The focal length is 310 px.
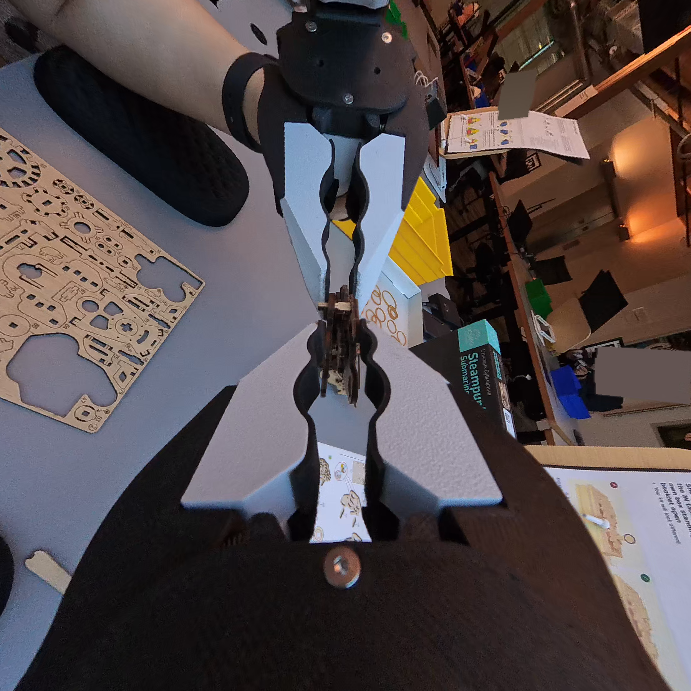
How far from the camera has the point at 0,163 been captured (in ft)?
0.742

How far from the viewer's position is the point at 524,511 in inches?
2.40

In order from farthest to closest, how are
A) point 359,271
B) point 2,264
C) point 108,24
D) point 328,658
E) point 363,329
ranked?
point 108,24 > point 2,264 > point 359,271 > point 363,329 > point 328,658

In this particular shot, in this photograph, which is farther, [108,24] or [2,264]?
[108,24]

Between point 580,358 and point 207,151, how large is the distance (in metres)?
2.625

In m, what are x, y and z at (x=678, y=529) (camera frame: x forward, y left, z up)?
(0.309, -0.337, -0.188)

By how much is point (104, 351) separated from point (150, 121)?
0.239 meters

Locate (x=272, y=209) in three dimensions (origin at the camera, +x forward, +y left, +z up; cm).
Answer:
(43.2, 10.2, 18.7)

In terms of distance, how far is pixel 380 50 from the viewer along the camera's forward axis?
0.554 ft

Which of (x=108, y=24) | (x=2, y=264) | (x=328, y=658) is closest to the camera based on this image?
(x=328, y=658)

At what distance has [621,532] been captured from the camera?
1.061 feet

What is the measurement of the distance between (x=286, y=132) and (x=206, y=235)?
21.2 cm

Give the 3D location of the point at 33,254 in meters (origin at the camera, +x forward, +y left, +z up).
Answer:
(0.223, 0.223, 0.065)

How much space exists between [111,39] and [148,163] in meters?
0.086

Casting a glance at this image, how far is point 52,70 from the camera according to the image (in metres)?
0.261

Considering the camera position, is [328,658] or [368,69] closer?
[328,658]

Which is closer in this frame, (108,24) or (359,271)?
(359,271)

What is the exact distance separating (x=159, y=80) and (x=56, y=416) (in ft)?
0.930

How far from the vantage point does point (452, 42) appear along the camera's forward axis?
4.759 meters

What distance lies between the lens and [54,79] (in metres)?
0.260

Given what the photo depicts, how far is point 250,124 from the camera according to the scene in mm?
256

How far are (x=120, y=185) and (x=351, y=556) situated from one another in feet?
1.191

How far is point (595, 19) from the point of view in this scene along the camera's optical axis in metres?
4.674
